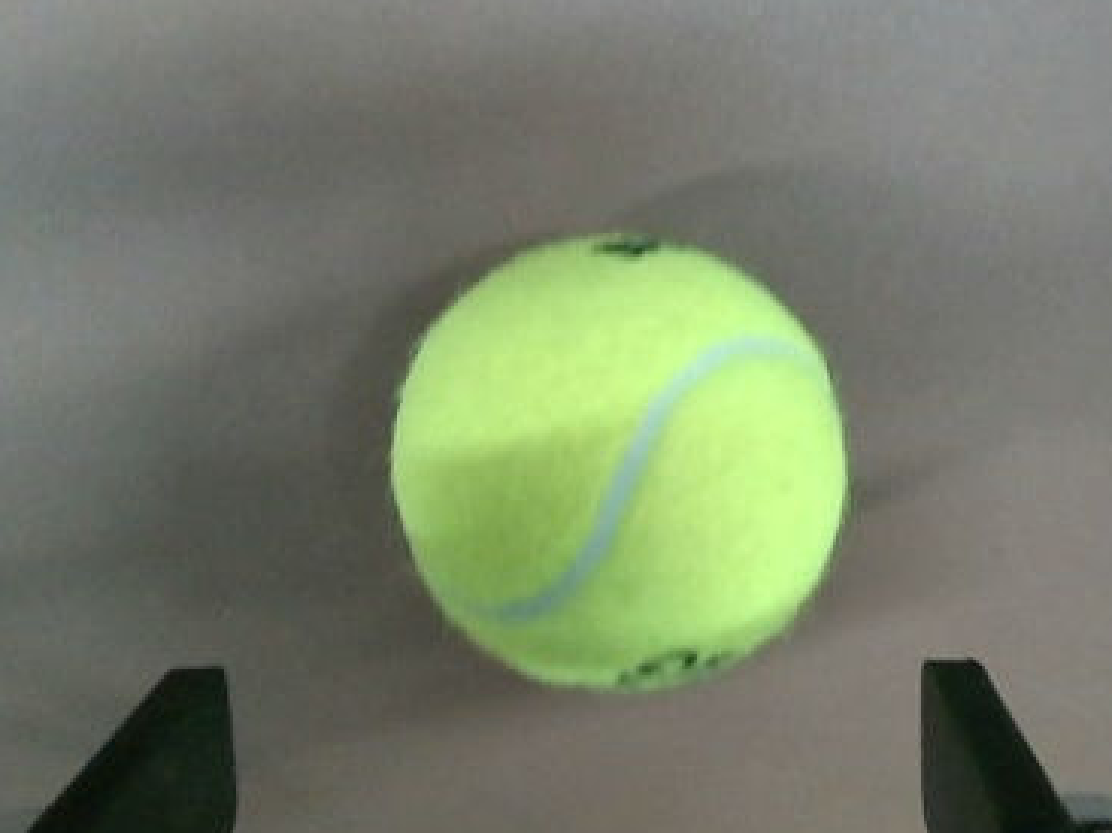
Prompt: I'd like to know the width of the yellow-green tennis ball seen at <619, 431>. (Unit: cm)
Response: 6.7 cm

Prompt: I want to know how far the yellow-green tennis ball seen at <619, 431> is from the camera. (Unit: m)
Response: 0.156 m

